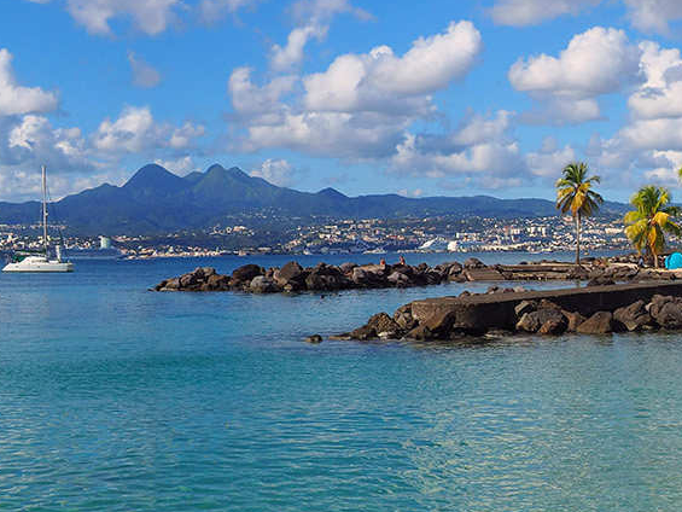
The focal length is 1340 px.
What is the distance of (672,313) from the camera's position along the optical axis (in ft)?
133

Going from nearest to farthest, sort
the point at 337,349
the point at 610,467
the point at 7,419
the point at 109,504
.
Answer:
the point at 109,504
the point at 610,467
the point at 7,419
the point at 337,349

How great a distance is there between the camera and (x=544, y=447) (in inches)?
687

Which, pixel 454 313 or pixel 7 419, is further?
pixel 454 313

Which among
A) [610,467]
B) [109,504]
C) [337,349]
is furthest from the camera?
[337,349]

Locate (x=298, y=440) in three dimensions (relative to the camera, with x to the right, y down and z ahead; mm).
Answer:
(-581, 2419, 17687)

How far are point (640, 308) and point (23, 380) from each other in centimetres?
2088

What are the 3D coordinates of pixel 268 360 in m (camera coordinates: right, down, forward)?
(-1.69, 2.38, 30.58)

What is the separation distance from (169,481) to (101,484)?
751 millimetres

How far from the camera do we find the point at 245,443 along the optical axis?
17323 mm

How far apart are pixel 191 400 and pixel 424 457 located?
7.02 meters

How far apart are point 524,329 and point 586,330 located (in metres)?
1.67

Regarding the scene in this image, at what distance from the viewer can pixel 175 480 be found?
14.6 meters

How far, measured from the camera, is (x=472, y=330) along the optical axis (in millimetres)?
37700

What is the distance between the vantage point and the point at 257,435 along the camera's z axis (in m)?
18.1

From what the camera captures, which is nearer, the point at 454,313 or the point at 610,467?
the point at 610,467

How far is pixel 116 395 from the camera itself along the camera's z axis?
23.5 metres

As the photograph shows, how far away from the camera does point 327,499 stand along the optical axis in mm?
13603

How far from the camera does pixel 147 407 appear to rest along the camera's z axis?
70.5 ft

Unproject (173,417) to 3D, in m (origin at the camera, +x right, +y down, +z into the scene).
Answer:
(-2.56, 2.44, 20.15)

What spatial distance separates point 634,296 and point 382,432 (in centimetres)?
2748

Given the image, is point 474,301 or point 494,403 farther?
point 474,301

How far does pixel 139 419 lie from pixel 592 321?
858 inches
